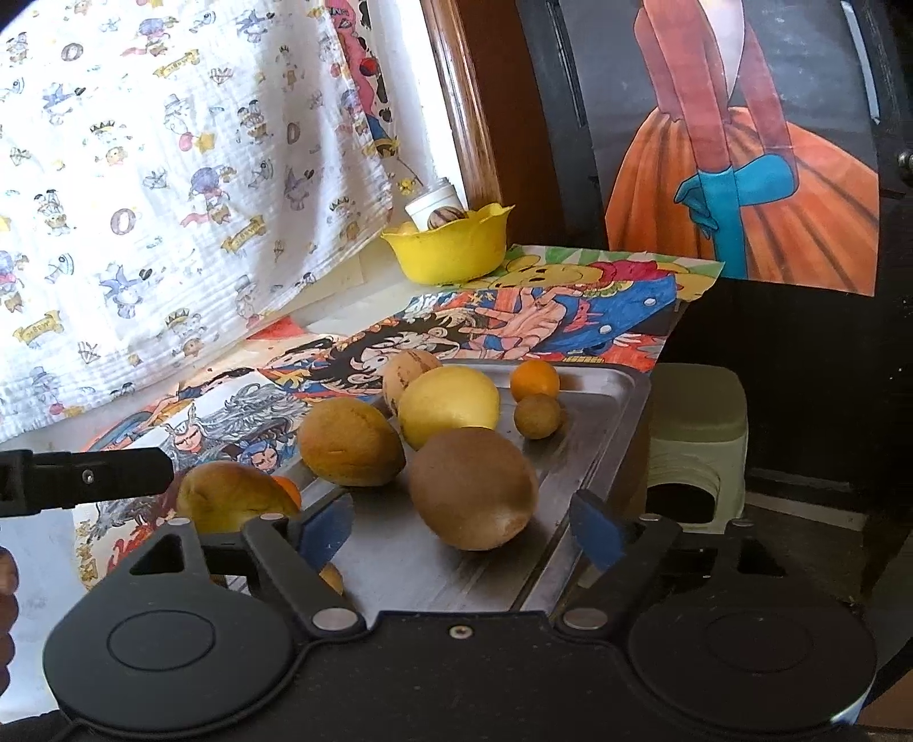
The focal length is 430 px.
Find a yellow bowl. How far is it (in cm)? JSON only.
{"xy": [467, 248], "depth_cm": 58.2}
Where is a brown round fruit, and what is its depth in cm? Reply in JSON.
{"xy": [473, 488], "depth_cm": 17.0}
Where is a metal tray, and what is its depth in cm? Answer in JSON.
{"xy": [394, 565], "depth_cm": 19.0}
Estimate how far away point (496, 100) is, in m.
0.65
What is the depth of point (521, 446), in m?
0.25
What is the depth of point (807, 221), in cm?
53.7
